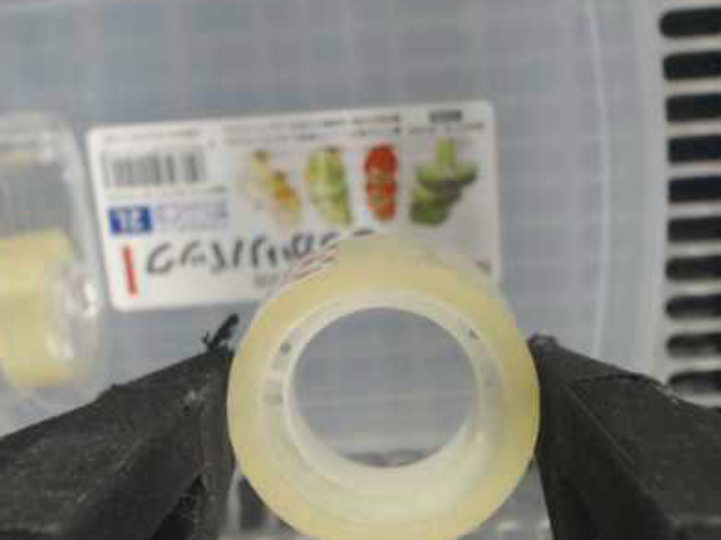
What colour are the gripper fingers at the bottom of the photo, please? The gripper fingers are black.
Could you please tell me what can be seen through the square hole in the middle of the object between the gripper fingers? The hole is actually round rather than square, and a pale greyish surface can be seen through it.
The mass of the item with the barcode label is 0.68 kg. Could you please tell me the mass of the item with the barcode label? The item with the barcode label has a mass of 0.68 kg.
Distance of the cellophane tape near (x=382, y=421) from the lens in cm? 35.4
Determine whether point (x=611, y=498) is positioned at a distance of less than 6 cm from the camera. no
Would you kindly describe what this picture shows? A gripper with two dark fingers holds a roll of clear, yellowish tape above a translucent surface with a printed label bearing a barcode and small food pictures.
